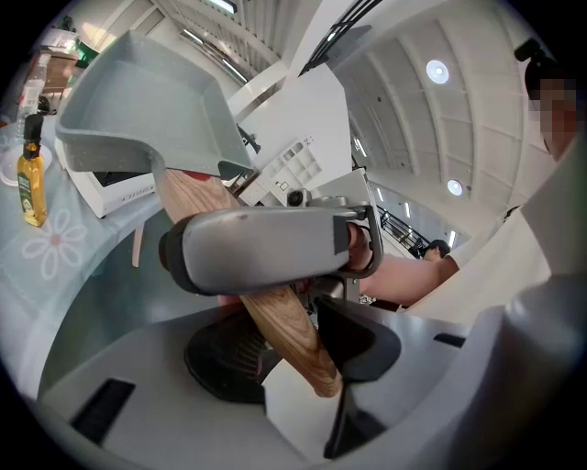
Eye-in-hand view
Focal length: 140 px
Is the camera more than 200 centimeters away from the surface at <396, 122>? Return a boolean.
True
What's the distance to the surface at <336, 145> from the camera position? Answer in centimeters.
About 316.5 centimeters from the camera.
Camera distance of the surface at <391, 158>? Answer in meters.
I'd say 5.762 meters.
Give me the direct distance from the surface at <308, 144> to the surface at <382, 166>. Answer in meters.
It's about 6.365 meters.
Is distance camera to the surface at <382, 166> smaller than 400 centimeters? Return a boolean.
False
